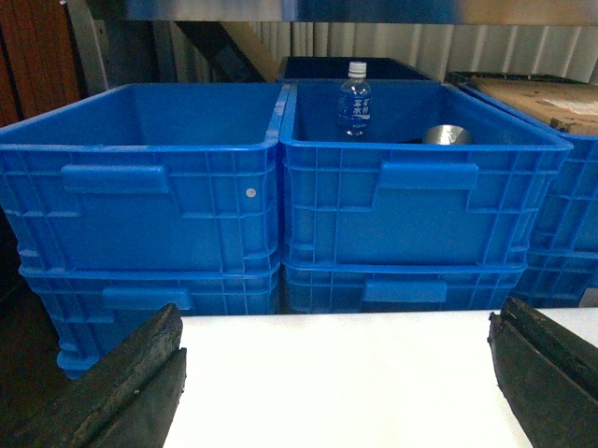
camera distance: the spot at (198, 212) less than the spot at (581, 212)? Yes.
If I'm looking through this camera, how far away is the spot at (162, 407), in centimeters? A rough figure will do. 9
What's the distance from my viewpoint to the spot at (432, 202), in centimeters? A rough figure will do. 42
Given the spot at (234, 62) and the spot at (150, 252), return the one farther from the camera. spot at (234, 62)
